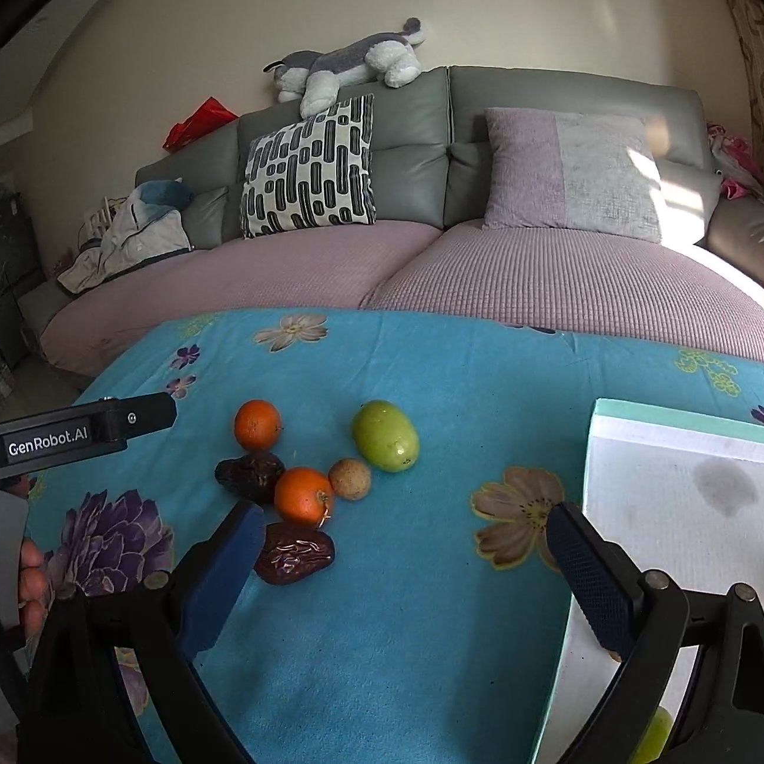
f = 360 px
Going straight from the orange at 302,492 to the wrinkled dark date at 295,550 covers 4 cm.
The span of the green fruit at 383,434 from edge to edge is 5 cm.
